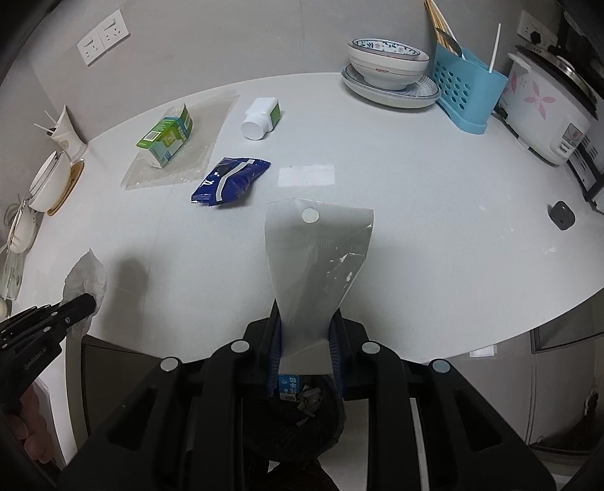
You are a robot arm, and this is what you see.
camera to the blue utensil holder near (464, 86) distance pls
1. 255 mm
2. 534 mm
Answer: 1. 255 mm
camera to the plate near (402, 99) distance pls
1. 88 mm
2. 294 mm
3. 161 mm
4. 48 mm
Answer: 2. 294 mm
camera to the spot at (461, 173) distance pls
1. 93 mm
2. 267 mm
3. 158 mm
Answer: 2. 267 mm
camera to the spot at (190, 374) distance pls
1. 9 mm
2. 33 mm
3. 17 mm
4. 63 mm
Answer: 4. 63 mm
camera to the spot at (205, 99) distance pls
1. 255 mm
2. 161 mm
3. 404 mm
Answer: 3. 404 mm
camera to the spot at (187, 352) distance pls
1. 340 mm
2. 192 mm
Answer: 2. 192 mm
